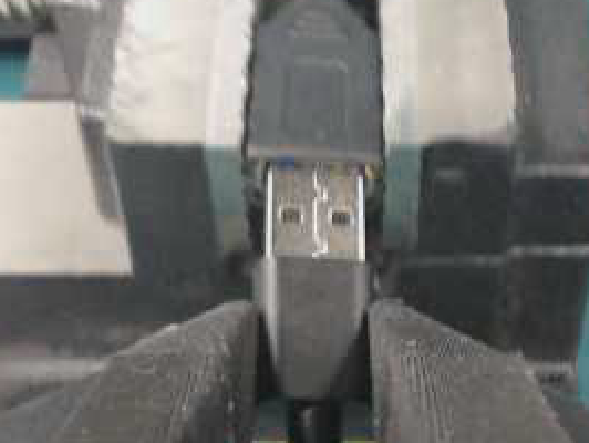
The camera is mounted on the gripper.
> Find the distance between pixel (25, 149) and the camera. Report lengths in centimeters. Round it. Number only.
24
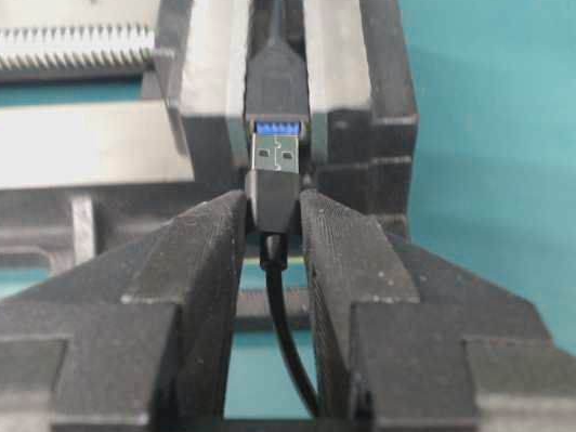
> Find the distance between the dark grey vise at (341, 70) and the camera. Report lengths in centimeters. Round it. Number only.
21
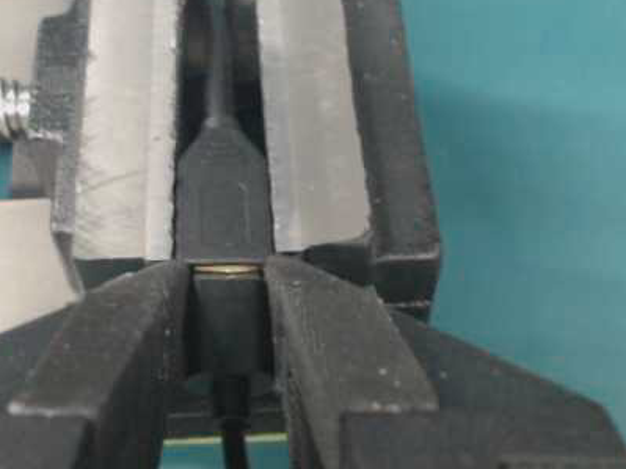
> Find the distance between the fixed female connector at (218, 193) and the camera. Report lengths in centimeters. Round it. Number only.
20
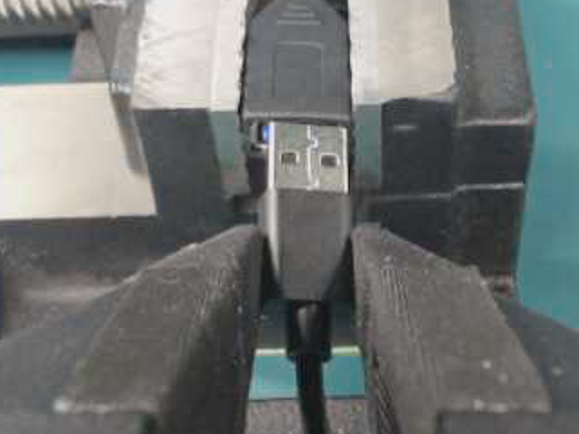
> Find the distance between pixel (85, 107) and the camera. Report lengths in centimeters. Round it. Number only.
25
